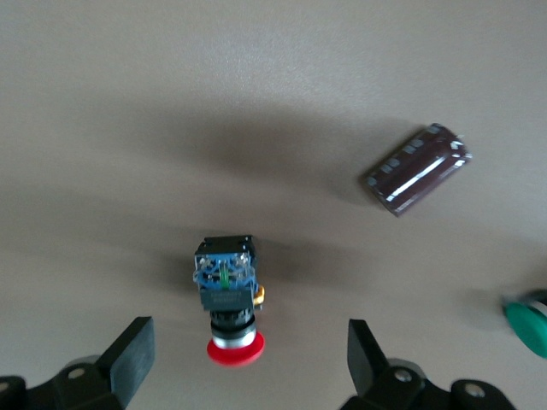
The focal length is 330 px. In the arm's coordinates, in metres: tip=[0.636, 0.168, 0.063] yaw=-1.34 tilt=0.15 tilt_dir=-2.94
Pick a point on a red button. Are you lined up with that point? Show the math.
Red button: pixel (226, 301)
Going straight down, the gripper lands at: (257, 282)
Offset right in the image ≈ -0.019 m
Offset up in the image ≈ -0.009 m
Image right, in the arm's axes = (cos(yaw), sin(yaw)) = (cos(-1.34), sin(-1.34)) = (0.229, -0.973)
Image up, in the arm's axes = (-sin(yaw), cos(yaw)) = (0.973, 0.229)
Move = offset right × image right + offset up × image up = -0.019 × (0.229, -0.973) + (-0.009) × (0.973, 0.229) = (-0.013, 0.016) m
Target = tip + move = (0.636, 0.168) + (-0.013, 0.016) = (0.623, 0.184) m
Length of the move = √((-0.013)² + 0.016²) = 0.021 m
Lined up (within 0.02 m)? 0.021 ≥ 0.02, so no
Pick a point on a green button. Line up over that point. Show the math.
Green button: pixel (526, 325)
Going straight down, the gripper lands at: (257, 282)
Offset right in the image ≈ 0.178 m
Offset up in the image ≈ -0.037 m
Image right, in the arm's axes = (cos(yaw), sin(yaw)) = (cos(-1.34), sin(-1.34)) = (0.229, -0.973)
Image up, in the arm's axes = (-sin(yaw), cos(yaw)) = (0.973, 0.229)
Move = offset right × image right + offset up × image up = 0.178 × (0.229, -0.973) + (-0.037) × (0.973, 0.229) = (0.005, -0.182) m
Target = tip + move = (0.636, 0.168) + (0.005, -0.182) = (0.641, -0.014) m
Length of the move = √(0.005² + (-0.182)²) = 0.182 m
Already lined up (within 0.02 m)? 0.182 ≥ 0.02, so no
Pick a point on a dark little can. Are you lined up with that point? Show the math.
Dark little can: pixel (416, 168)
Going straight down, the gripper lands at: (257, 282)
Offset right in the image ≈ 0.091 m
Offset up in the image ≈ 0.071 m
Image right, in the arm's axes = (cos(yaw), sin(yaw)) = (cos(-1.34), sin(-1.34)) = (0.229, -0.973)
Image up, in the arm's axes = (-sin(yaw), cos(yaw)) = (0.973, 0.229)
Move = offset right × image right + offset up × image up = 0.091 × (0.229, -0.973) + 0.071 × (0.973, 0.229) = (0.090, -0.072) m
Target = tip + move = (0.636, 0.168) + (0.090, -0.072) = (0.726, 0.096) m
Length of the move = √(0.090² + (-0.072)²) = 0.115 m
Lined up (within 0.02 m)? 0.115 ≥ 0.02, so no
